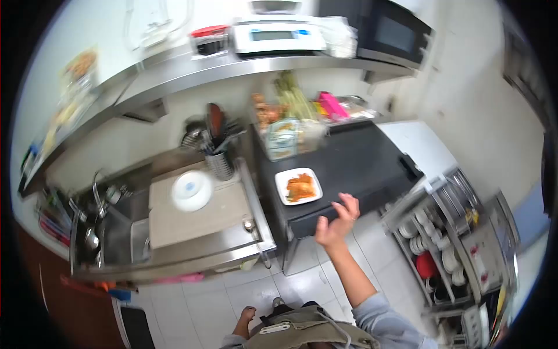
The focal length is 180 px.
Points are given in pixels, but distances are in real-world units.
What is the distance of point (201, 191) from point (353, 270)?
26.16 inches

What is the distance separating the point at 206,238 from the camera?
2.304ft

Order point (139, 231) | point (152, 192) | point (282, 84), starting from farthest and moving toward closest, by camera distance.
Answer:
point (139, 231), point (152, 192), point (282, 84)

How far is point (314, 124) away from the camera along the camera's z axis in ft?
1.629

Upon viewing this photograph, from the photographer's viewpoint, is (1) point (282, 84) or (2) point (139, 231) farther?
(2) point (139, 231)

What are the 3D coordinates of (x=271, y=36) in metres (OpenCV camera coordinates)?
(-0.032, -0.359, 0.368)

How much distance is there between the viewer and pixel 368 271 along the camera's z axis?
1305 millimetres

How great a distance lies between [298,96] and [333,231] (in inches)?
16.38

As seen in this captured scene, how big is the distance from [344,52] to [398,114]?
1.159m

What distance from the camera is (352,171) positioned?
67.8 cm

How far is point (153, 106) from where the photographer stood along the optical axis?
0.568m

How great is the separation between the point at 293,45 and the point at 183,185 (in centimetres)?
71.9

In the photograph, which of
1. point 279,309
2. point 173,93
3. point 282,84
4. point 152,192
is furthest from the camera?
point 279,309

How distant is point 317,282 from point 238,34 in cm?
158.0

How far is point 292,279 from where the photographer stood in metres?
1.214

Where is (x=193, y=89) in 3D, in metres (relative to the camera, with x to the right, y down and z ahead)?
(-0.404, -0.378, 0.665)

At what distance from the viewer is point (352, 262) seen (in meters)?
0.378

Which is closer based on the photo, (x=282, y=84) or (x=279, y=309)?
(x=282, y=84)

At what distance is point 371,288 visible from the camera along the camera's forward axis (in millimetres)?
339

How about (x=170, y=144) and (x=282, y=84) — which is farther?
(x=170, y=144)

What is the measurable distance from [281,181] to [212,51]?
0.436m

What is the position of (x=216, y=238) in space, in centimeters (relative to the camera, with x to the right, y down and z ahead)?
(-29.2, 28.8, 70.2)

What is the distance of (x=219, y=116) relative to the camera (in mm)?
686
